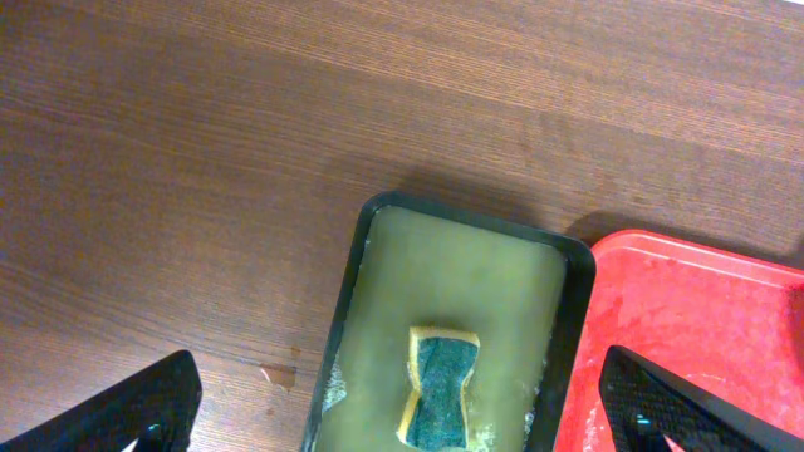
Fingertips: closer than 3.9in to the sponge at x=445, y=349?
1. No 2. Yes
1.
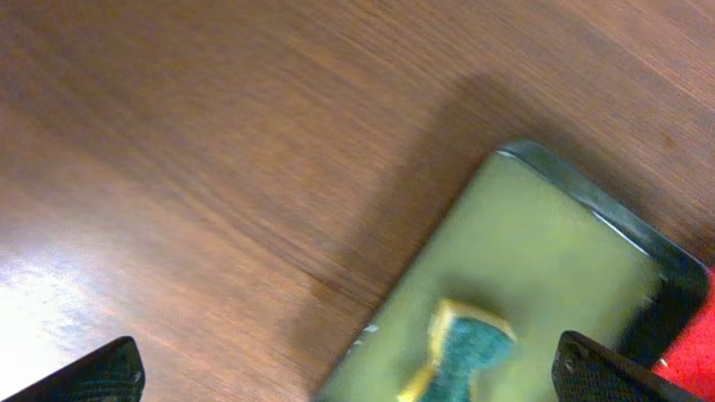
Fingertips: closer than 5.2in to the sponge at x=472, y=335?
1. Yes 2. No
2.
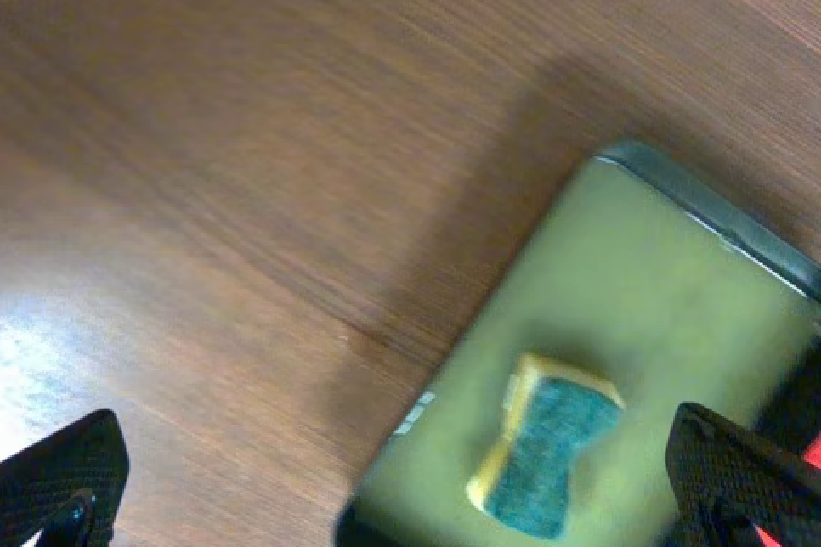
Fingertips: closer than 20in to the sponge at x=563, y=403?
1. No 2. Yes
2.
